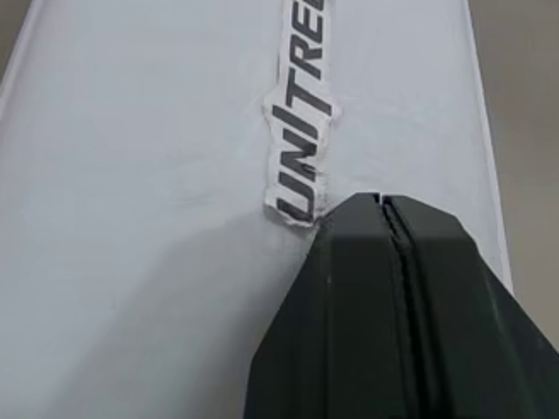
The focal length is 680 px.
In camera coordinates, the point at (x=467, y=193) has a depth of 4 in.
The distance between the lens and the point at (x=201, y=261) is 4 in.
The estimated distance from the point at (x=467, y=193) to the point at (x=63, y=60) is 3 in.
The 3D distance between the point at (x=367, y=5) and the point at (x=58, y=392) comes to 4 in.
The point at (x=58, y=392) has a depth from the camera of 3 in.
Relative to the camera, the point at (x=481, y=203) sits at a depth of 4 in.
